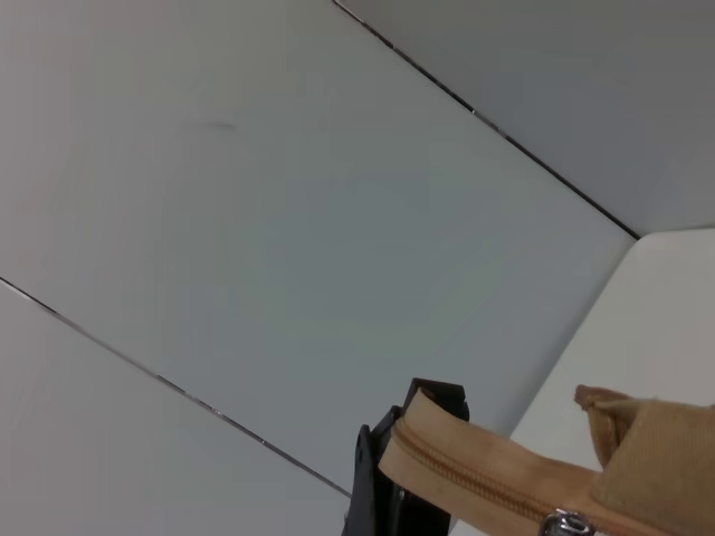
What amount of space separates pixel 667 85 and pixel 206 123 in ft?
1.333

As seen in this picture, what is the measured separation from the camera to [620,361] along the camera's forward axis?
62.6 centimetres

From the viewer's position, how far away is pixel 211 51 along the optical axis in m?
0.654

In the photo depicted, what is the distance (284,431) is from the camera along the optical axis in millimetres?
686

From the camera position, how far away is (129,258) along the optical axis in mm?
647

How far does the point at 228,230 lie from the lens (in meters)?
0.665

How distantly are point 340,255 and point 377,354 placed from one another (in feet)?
0.363

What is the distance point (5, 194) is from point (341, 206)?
1.016 feet

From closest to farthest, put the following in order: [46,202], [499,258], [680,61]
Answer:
[680,61] < [46,202] < [499,258]

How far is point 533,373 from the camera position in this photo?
0.734 metres

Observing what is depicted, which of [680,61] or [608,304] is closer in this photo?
[680,61]

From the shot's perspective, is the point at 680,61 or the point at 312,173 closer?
the point at 680,61

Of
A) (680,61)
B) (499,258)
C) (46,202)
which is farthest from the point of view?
(499,258)

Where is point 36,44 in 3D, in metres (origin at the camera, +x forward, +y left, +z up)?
(0.619, 0.298, 0.205)

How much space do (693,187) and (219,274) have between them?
0.444 meters

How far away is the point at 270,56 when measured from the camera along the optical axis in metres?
0.666

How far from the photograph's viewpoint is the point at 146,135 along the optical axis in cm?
64.5

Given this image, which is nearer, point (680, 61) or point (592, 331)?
point (680, 61)

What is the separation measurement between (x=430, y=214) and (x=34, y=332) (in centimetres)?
39.8

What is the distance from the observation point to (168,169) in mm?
651

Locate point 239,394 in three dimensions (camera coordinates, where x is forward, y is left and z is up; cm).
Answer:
(67.5, 12.5, -12.5)

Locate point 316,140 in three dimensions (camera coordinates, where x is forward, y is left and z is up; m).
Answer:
(0.679, 0.049, 0.130)

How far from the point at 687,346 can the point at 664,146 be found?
0.169 meters
